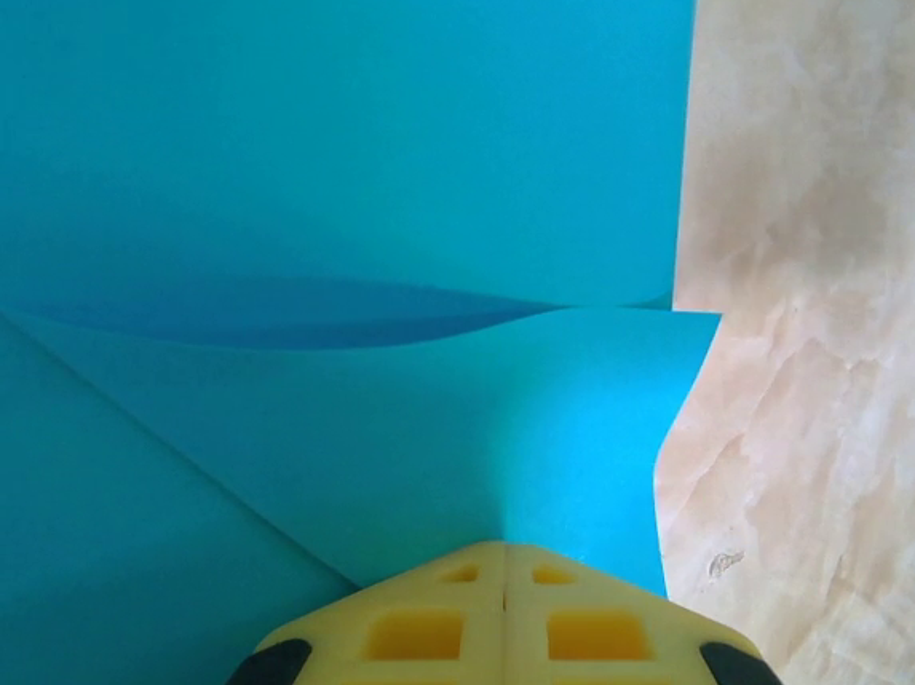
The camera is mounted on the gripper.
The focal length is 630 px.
I can touch the cyan-blue sheet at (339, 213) with my fingertips by moving 18 millimeters left, 55 millimeters up and 2 millimeters back.
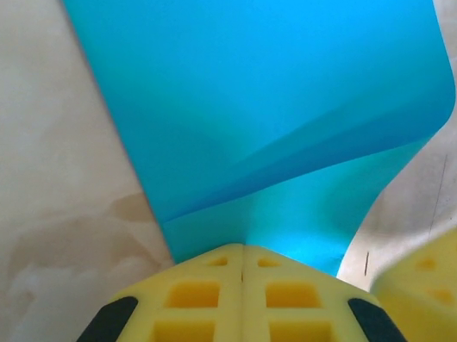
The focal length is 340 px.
I can touch the blue paper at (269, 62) with my fingertips by moving 6 millimeters right, 52 millimeters up and 14 millimeters forward.
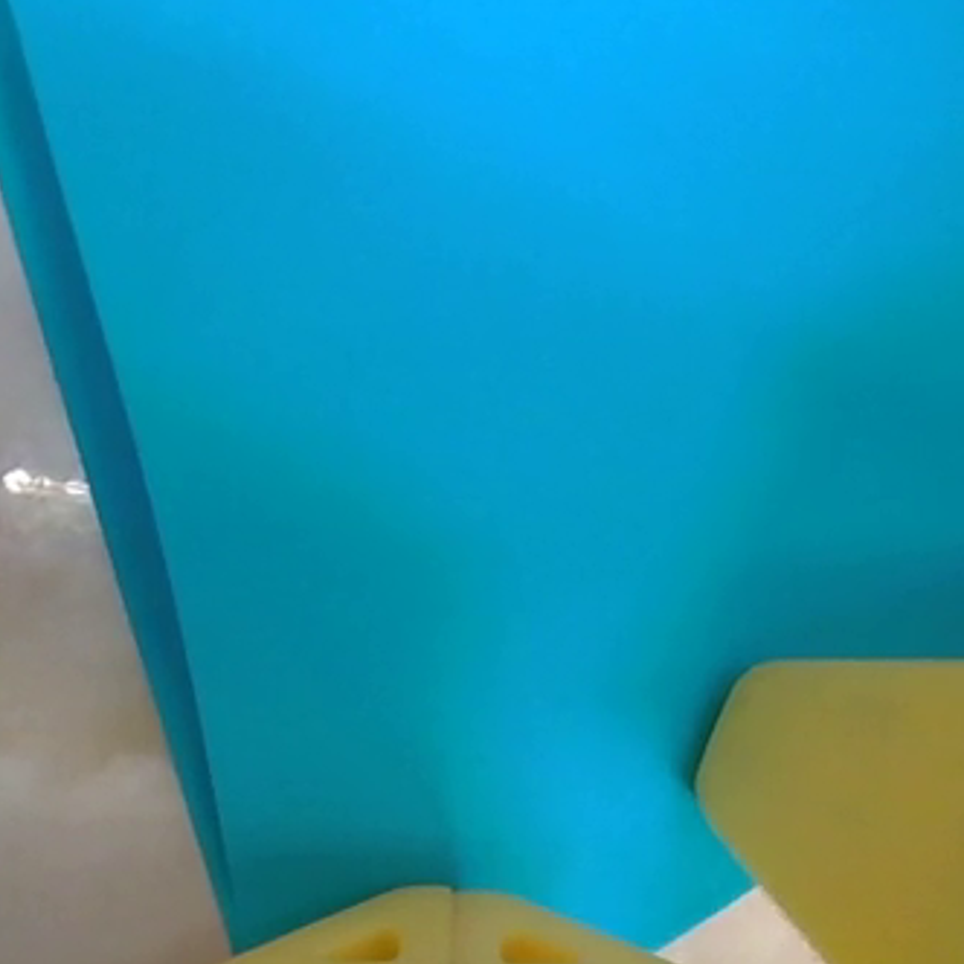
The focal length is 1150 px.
I can touch the blue paper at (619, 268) with my fingertips by moving 14 millimeters right, 49 millimeters up and 28 millimeters forward.
